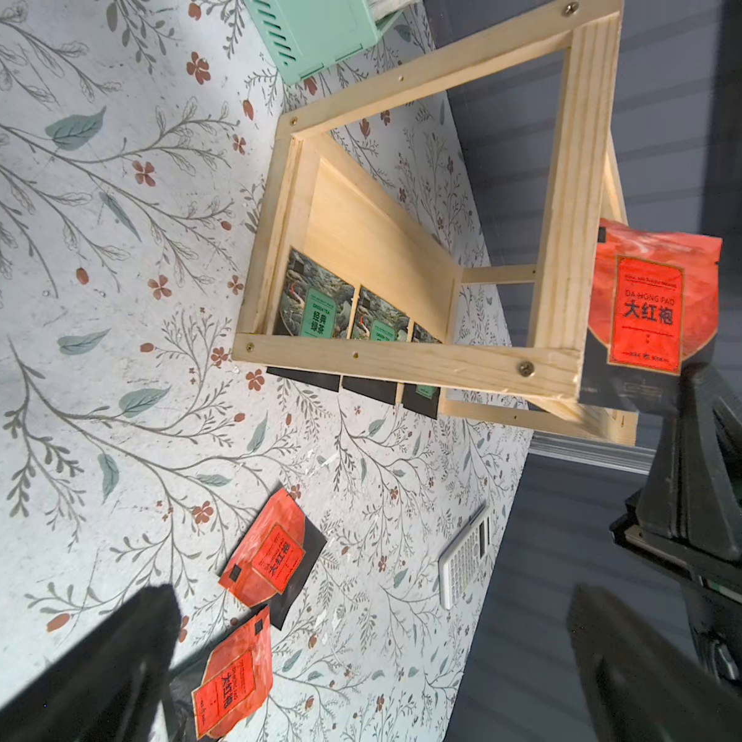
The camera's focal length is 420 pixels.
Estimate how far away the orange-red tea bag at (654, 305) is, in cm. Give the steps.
Real size ≈ 8.4 cm
Opposite edges: (641, 411), (664, 233)
Size in the image = √((664 - 641)² + (411 - 233)²) = 179 px
Depth = focal length × real size / size in the image = 420 × 8.4 / 179 = 19.7 cm
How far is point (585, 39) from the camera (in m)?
0.190
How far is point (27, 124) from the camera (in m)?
0.204
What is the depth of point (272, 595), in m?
0.344
